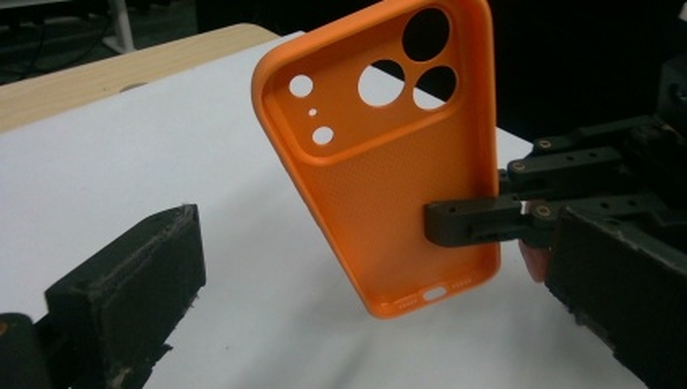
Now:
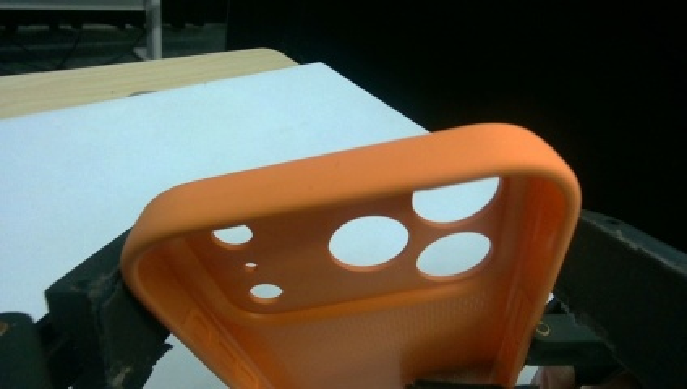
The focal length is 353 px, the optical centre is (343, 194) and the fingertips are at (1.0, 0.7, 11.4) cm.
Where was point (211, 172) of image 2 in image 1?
[216, 154]
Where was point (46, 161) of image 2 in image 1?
[62, 164]
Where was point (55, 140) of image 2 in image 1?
[65, 143]
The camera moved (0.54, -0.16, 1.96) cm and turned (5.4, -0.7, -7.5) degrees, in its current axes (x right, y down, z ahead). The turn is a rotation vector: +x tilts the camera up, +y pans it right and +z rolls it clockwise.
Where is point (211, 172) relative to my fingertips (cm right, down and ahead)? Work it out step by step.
Same point in image 1: (216, 154)
Lens distortion: small
Corrected for the turn = (216, 154) rotated by (-5.4, 0.7, 7.5) degrees = (226, 172)
Parallax in x = 226 - 211 = 15 px
Pixels from centre = 226 - 343 = -117 px
Depth = (focal length * move right - pixels from centre * move ahead) / parallax = (353 * 0.54 - (-117) * 1.96) / 15 = (190.62 - (-229.32)) / 15 = 419.94 / 15 = 28.0 cm
Right of the camera = (x - centre x) * depth / focal length = (211 - 343) * 28.0 / 353 = -10.5 cm
Down from the camera = (y - centre y) * depth / focal length = (172 - 194) * 28.0 / 353 = -1.7 cm
Offset = (right, down, depth) - fingertips = (-10.5, -1.7, 28.0) - (1.0, 0.7, 11.4) = (-11.5, -2.4, 16.6) cm
Is that point where the fingertips would close? no
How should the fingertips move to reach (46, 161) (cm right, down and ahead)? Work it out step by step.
Same point in image 1: (62, 164)
Lens distortion: small
Corrected for the turn = (62, 164) rotated by (-5.4, 0.7, 7.5) degrees = (75, 162)
Parallax in x = 75 - 46 = 29 px
Pixels from centre = 75 - 343 = -268 px
Depth = (focal length * move right - pixels from centre * move ahead) / parallax = (353 * 0.54 - (-268) * 1.96) / 29 = (190.62 - (-525.28)) / 29 = 715.9 / 29 = 24.7 cm
Right of the camera ≈ -21.1 cm
Down from the camera ≈ -2.4 cm
Offset = (right, down, depth) - fingertips = (-21.1, -2.4, 24.7) - (1.0, 0.7, 11.4) = (-22.1, -3.1, 13.3) cm
Is that point where the fingertips would close? no
